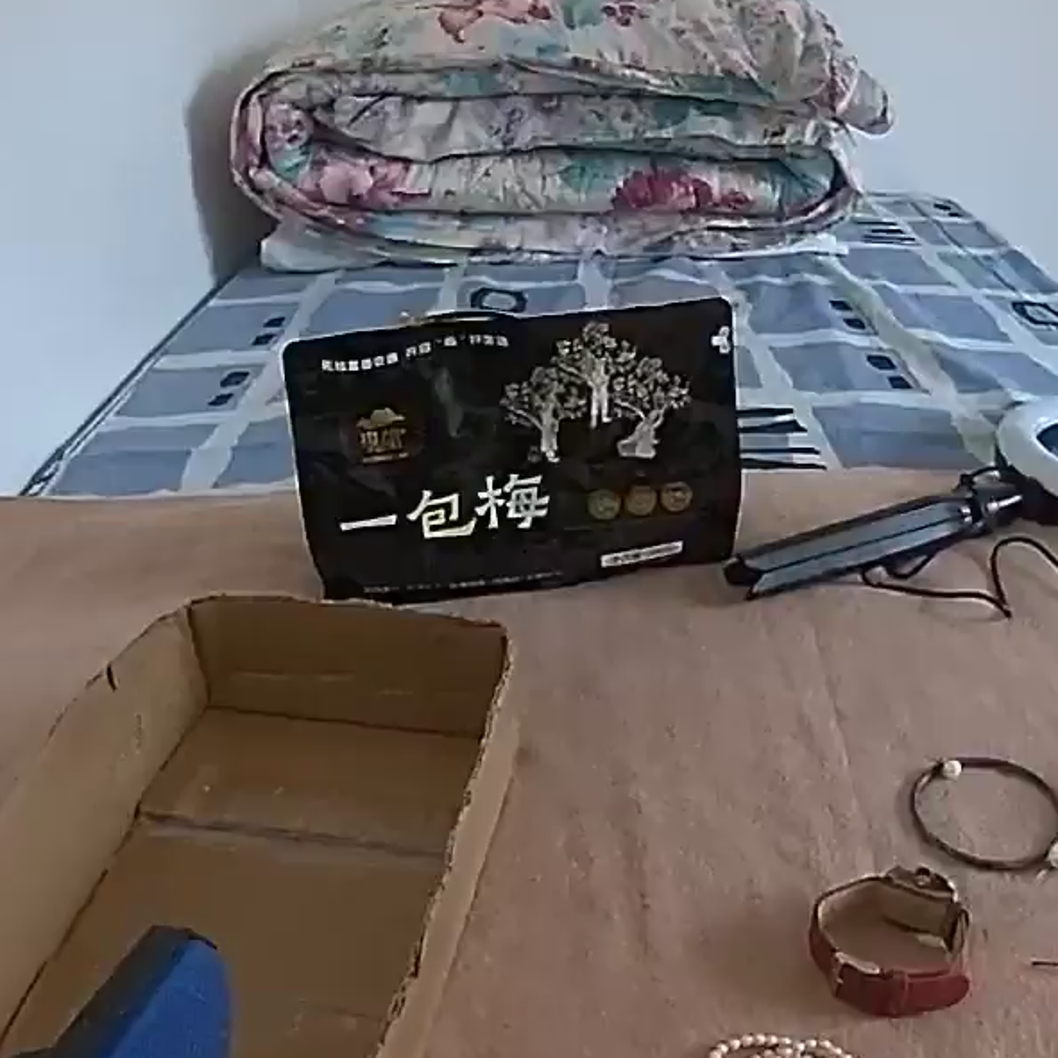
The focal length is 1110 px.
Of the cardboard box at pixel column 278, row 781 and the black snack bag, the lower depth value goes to the cardboard box.
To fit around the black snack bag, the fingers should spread fifteen centimetres.
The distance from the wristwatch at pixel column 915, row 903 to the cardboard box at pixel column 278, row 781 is twenty-seven centimetres.
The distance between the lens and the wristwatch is forty centimetres.
